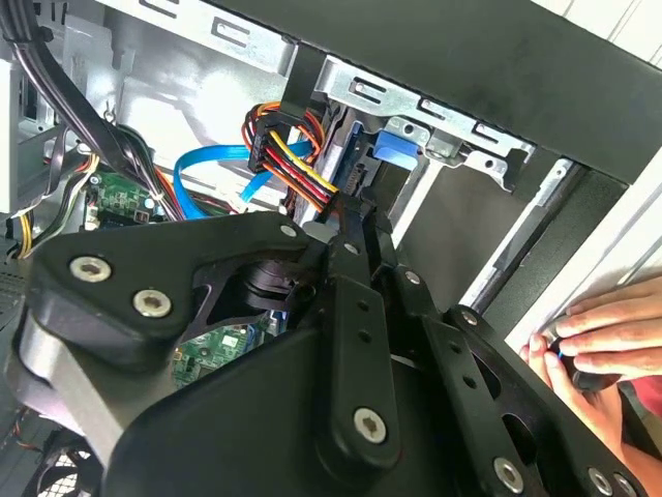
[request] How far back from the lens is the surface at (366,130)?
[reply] 158 millimetres
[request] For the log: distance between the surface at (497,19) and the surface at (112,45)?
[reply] 206 millimetres
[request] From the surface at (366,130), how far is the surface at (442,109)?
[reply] 30 millimetres
